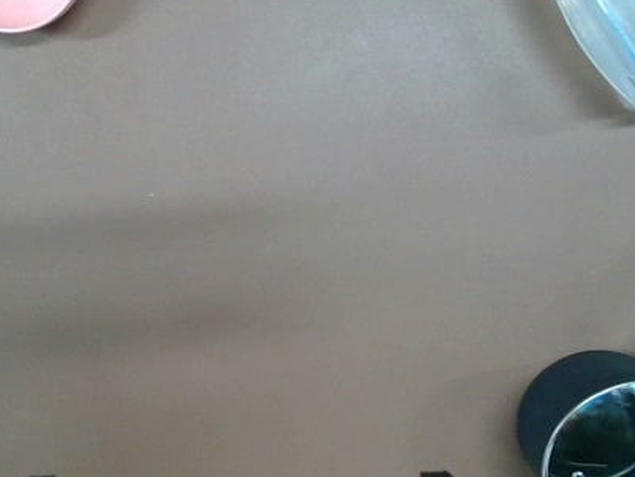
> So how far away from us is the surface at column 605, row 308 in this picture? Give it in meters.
0.620
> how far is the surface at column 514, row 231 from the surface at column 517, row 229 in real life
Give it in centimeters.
0.3
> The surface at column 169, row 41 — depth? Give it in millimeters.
555
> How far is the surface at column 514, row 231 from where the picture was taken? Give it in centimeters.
60.1
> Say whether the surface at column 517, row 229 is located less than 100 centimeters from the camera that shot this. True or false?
true
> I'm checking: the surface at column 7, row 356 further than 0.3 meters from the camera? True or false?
true
